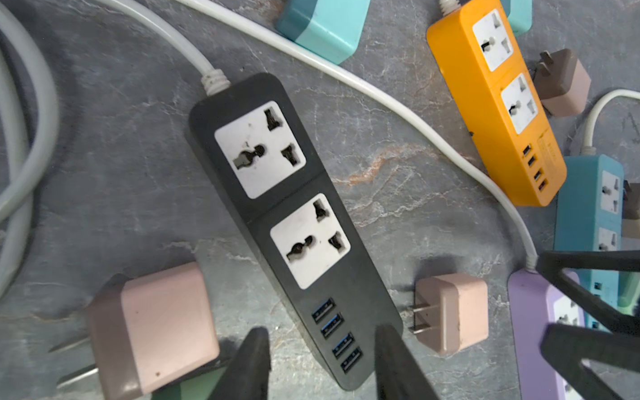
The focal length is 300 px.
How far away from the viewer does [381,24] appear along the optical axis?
20.8cm

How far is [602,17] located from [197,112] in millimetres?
471

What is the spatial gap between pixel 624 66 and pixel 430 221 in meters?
0.364

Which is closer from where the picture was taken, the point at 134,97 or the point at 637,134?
the point at 134,97

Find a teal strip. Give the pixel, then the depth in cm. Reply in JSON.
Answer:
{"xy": [588, 206], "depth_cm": 28.0}

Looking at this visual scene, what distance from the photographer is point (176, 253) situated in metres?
0.158

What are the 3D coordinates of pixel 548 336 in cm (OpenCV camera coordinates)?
(10.5, 5.8, 14.6)

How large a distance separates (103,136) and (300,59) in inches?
4.40

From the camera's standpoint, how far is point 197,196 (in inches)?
6.34

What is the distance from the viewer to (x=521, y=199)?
0.815 feet

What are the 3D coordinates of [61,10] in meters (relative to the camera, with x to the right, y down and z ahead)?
(-0.120, -0.082, 0.132)

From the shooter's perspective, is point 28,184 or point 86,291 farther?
point 86,291

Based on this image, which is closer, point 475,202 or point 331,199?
point 331,199

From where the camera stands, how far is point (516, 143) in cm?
22.5

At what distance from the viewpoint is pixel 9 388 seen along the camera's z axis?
133 mm

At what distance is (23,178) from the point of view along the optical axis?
120 mm

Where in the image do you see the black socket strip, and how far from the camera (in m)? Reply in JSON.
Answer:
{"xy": [285, 196], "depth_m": 0.150}

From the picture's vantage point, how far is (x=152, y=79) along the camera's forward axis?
14.9 centimetres

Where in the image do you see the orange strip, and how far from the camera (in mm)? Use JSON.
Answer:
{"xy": [495, 94], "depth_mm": 215}

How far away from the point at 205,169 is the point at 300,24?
0.090 meters
